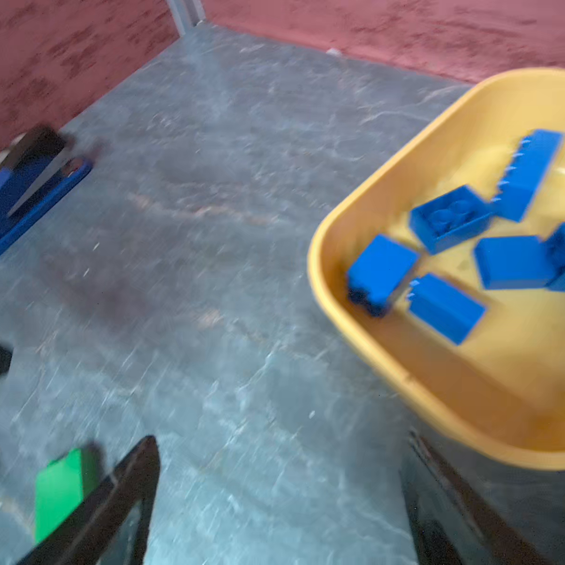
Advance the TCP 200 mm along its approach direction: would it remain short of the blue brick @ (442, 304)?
no
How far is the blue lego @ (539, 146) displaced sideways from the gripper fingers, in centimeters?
It comes to 20.1 cm to the right.
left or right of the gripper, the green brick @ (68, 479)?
Left!
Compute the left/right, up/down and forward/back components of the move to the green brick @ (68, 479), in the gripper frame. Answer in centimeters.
It's 13.1 cm to the left, 11.5 cm down and 6.7 cm forward in the gripper's frame.
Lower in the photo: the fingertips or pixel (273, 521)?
Pixel (273, 521) is lower in the photo.
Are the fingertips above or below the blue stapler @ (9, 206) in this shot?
In the shot, the fingertips are below the blue stapler @ (9, 206).
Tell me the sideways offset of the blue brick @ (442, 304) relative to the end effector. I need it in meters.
From here, 0.104 m to the right.
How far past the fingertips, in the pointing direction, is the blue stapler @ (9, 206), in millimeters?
I'd say 279 mm.
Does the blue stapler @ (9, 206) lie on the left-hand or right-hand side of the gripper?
The blue stapler @ (9, 206)? left.
